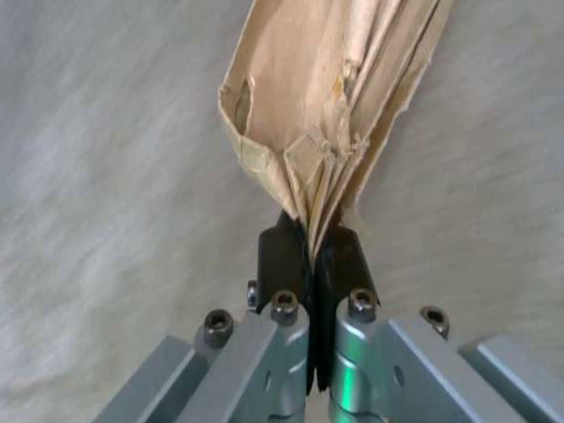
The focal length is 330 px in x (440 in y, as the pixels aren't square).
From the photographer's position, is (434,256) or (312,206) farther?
(434,256)

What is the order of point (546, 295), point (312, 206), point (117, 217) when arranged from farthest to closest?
point (117, 217), point (546, 295), point (312, 206)

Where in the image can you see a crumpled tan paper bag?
(332, 94)

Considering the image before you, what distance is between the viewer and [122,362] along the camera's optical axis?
259mm

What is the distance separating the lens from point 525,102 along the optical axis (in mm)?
238

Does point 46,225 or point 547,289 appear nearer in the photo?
point 547,289

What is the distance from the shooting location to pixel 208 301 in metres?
0.25

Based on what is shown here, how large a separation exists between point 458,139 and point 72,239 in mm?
310

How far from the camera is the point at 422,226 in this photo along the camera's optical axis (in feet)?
0.79

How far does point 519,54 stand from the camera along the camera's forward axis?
24.1 cm

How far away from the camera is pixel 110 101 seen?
0.908 feet

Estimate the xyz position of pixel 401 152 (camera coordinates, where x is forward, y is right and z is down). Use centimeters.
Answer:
(24.6, 8.7, -3.2)

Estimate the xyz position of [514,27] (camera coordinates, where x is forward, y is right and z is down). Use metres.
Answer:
(0.243, 0.166, -0.098)

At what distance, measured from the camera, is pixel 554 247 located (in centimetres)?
22.9

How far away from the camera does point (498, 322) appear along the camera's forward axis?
229mm

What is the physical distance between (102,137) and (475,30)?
0.30 m

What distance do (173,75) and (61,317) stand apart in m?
0.18

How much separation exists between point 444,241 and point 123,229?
0.811 feet
